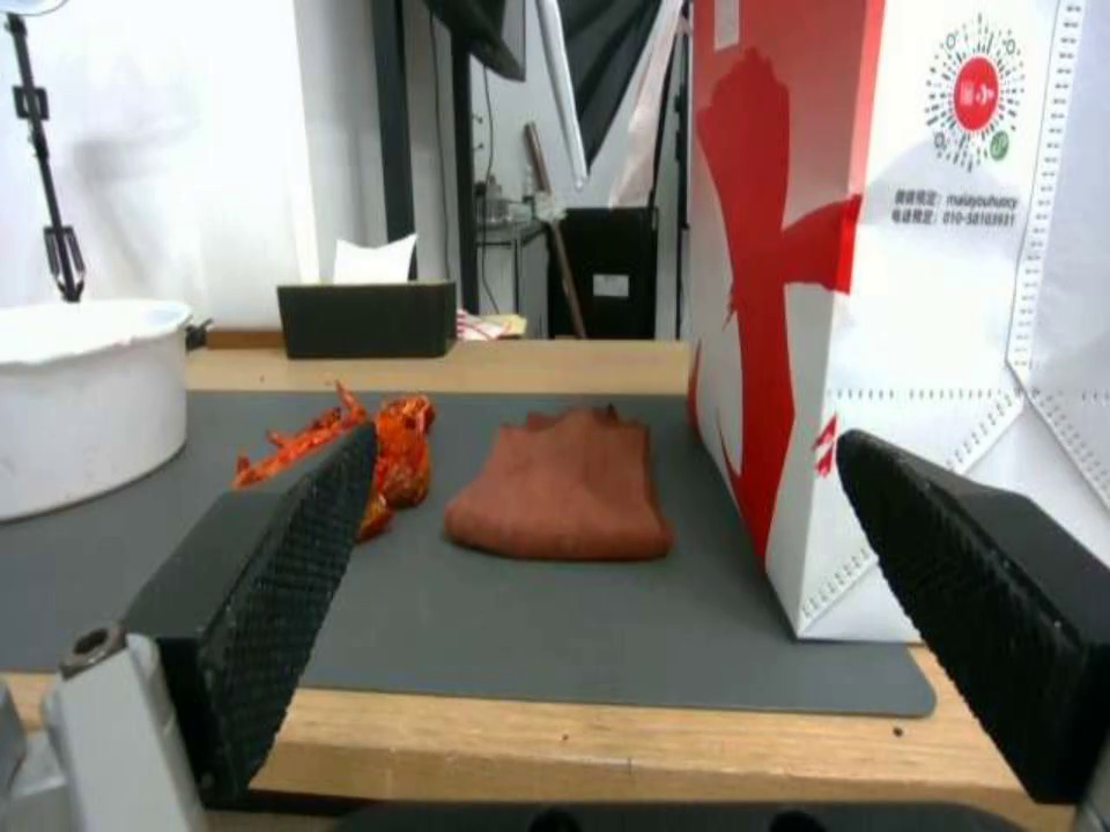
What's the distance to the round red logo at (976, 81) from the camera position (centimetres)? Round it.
23
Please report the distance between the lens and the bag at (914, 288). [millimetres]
247
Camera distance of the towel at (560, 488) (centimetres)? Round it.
39
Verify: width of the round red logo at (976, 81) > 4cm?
no
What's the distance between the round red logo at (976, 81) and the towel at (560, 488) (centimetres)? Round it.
27
